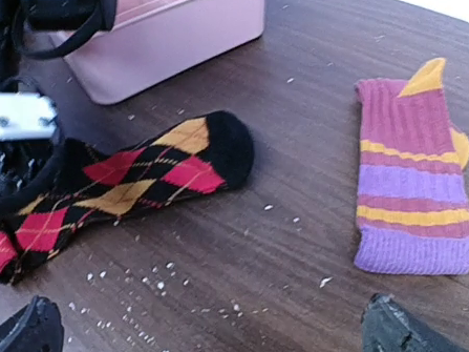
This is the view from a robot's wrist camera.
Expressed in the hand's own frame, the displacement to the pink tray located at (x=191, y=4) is 2 centimeters to the left, 7 centimeters up and 29 centimeters forward.
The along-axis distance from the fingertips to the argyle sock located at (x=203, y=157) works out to 18 centimeters.
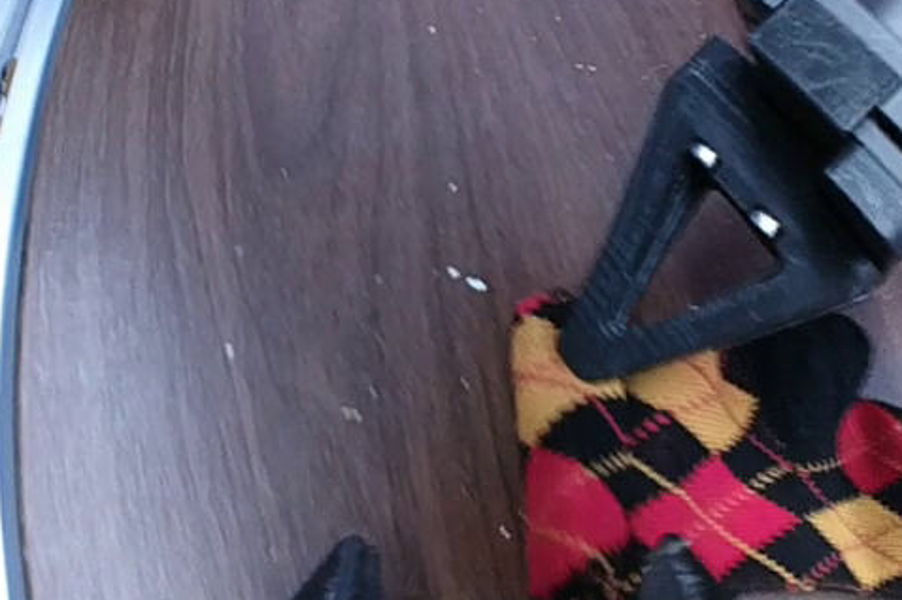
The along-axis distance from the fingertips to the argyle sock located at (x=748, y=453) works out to 6 centimeters.
